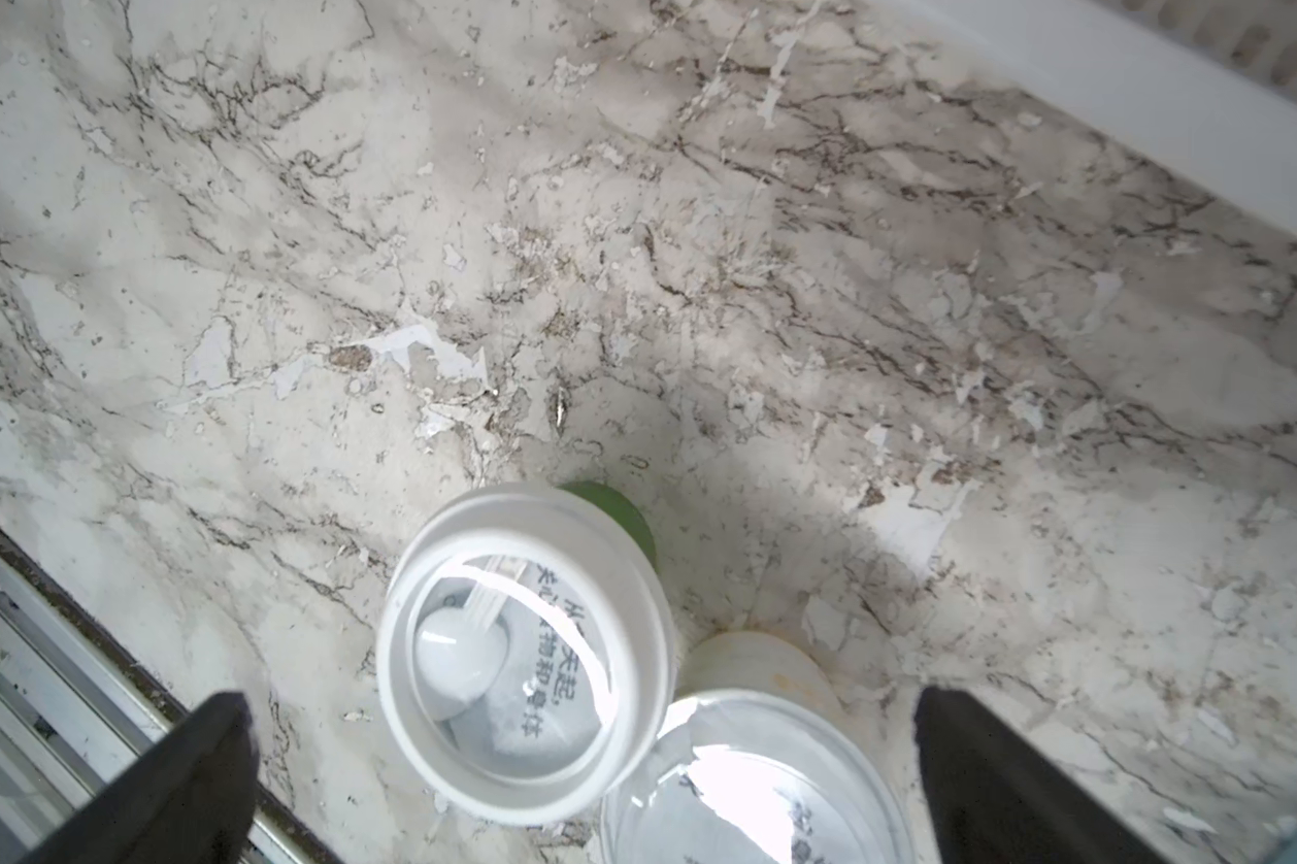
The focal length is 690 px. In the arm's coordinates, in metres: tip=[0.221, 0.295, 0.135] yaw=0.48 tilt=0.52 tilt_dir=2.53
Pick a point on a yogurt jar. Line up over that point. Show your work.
Yogurt jar: at (526, 626)
Going straight down, the gripper lands at: (642, 587)
Offset right in the image ≈ -0.026 m
Offset up in the image ≈ -0.009 m
Image right, in the arm's axes = (cos(yaw), sin(yaw)) = (cos(0.48), sin(0.48)) = (0.887, 0.462)
Image up, in the arm's axes = (-sin(yaw), cos(yaw)) = (-0.462, 0.887)
Move = offset right × image right + offset up × image up = -0.026 × (0.887, 0.462) + (-0.009) × (-0.462, 0.887) = (-0.019, -0.020) m
Target = tip + move = (0.221, 0.295) + (-0.019, -0.020) = (0.202, 0.275) m
Length of the move = √((-0.019)² + (-0.020)²) = 0.028 m
Lined up already (within 0.02 m)? 0.028 ≥ 0.02, so no
